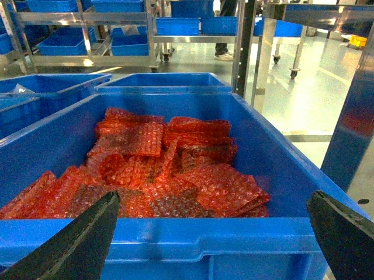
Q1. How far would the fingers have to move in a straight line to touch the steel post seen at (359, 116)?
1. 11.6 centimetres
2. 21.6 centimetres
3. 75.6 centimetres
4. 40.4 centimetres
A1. 2

